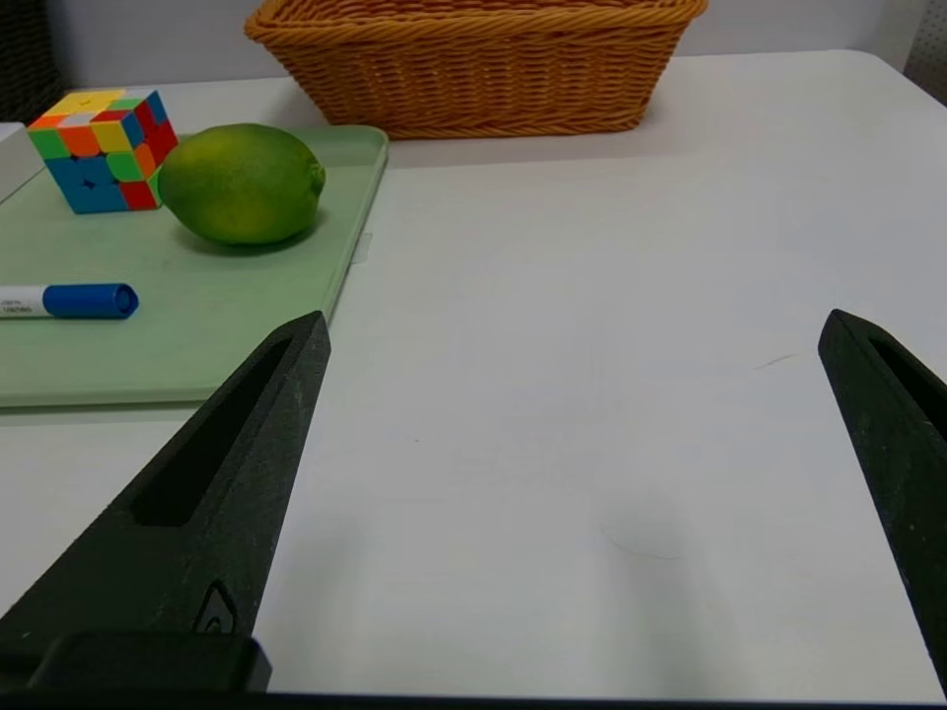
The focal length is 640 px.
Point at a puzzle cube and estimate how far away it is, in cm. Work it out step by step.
Location: (102, 136)
Endpoints: (99, 91), (107, 211)
Apparent span = √((107 - 99)² + (211 - 91)²) = 120 px
Real span ≈ 7.2 cm
Depth = focal length × real span / apparent span = 640 × 7.2 / 120 = 38.4 cm
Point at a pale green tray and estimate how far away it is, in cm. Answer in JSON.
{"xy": [220, 292], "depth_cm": 32.4}
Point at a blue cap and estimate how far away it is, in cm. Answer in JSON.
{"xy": [89, 299], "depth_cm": 30.3}
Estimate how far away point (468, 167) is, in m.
0.417
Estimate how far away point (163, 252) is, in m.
0.354
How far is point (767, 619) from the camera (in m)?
0.189
